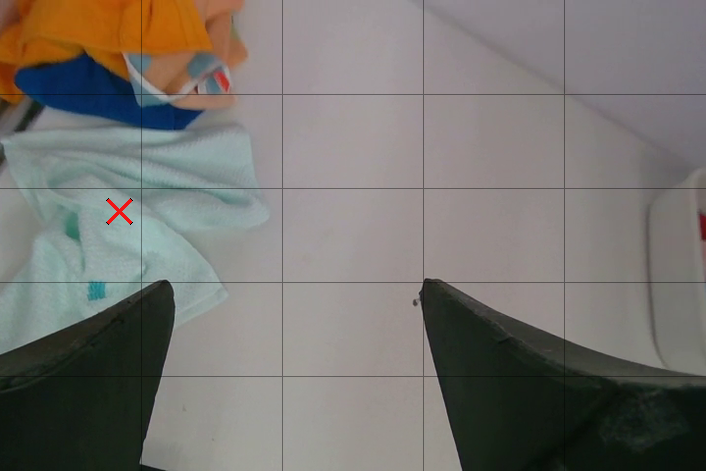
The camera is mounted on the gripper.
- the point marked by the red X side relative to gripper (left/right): Left
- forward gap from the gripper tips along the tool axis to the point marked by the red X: 164 millimetres
